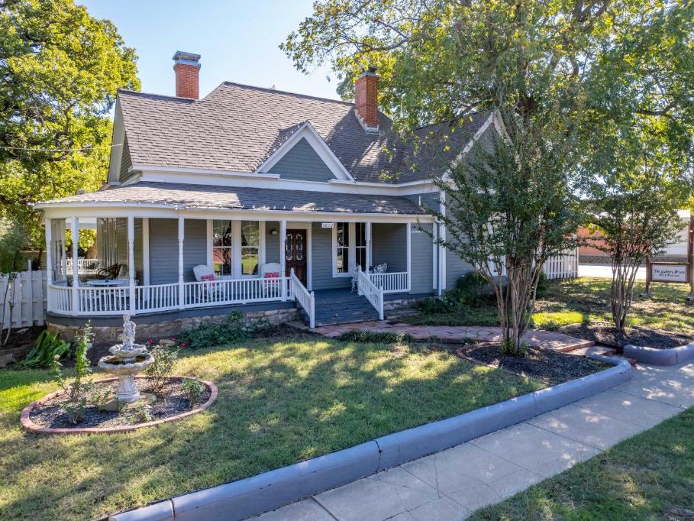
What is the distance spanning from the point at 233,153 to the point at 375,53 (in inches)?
290

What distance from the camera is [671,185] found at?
10.9 m

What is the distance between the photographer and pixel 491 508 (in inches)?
156

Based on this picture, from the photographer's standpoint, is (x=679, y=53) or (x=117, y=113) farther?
(x=117, y=113)

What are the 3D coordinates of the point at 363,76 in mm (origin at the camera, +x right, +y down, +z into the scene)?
(681, -7688, 18723)

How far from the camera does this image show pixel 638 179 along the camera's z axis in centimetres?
1024

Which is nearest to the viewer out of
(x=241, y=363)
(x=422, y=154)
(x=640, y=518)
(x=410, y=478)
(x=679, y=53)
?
(x=640, y=518)

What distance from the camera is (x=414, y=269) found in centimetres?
1531

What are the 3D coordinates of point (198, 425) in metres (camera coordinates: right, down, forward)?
(-1.79, 2.00, 5.49)

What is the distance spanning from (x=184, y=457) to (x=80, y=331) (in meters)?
7.15

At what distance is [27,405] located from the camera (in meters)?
6.29

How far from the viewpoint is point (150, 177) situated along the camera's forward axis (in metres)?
13.2

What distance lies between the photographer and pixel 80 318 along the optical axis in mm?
10407

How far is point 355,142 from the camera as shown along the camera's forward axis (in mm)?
18170

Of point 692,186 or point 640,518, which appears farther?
point 692,186

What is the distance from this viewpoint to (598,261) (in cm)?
3857

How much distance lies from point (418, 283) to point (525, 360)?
7.03m

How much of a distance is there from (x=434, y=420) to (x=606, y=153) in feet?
34.0

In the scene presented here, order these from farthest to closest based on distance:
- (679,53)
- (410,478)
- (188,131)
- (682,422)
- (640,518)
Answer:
(188,131)
(679,53)
(682,422)
(410,478)
(640,518)

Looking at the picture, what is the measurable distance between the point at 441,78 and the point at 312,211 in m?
6.18

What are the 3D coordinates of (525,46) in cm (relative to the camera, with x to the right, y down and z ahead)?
(486, -580, 1207)

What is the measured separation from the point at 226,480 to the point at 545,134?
24.1ft
